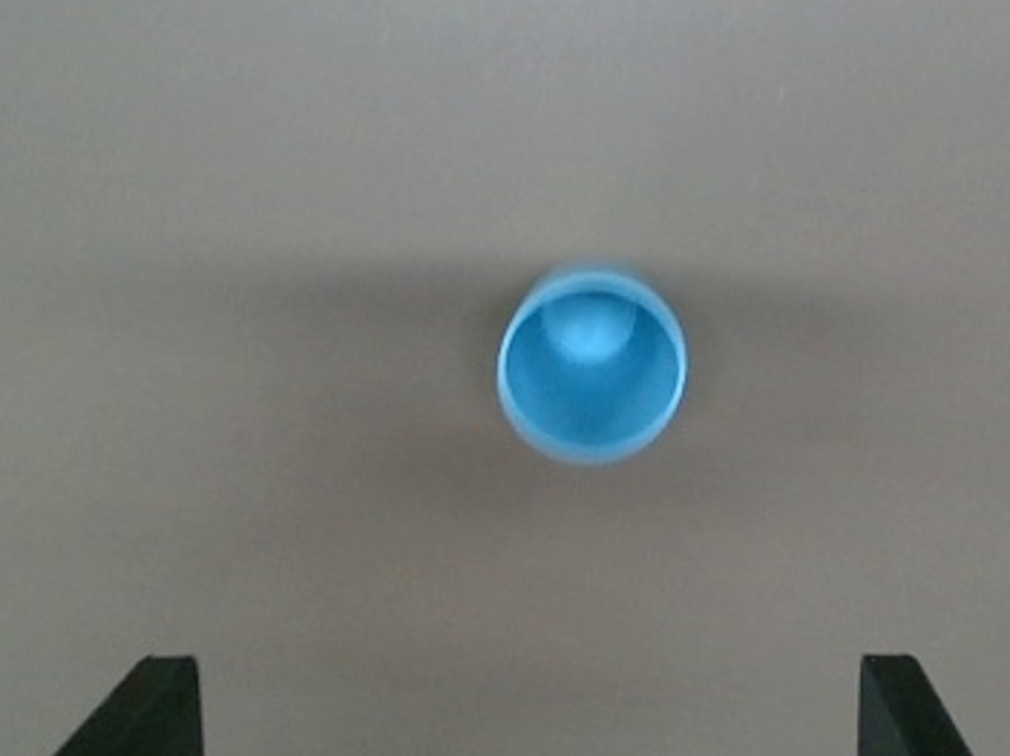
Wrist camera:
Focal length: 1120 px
1. Before the grasp: does the blue cup fit within a 12 cm grip aperture?
yes
